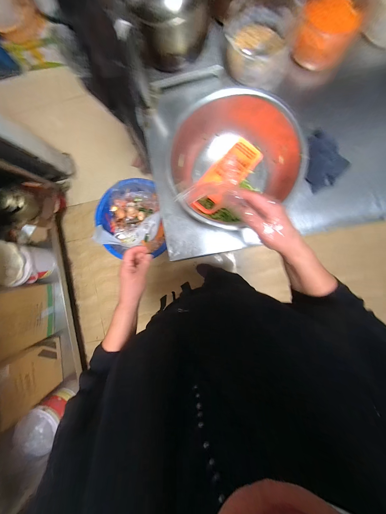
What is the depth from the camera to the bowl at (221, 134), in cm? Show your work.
Opposite edges: (235, 87), (235, 230)
True size across the view ≈ 39.0 cm
Apparent size = 230 - 87 = 143 px
Focal length ≈ 180 px
Distance = focal length * true size / apparent size = 180 * 39.0 / 143 = 49.1 cm
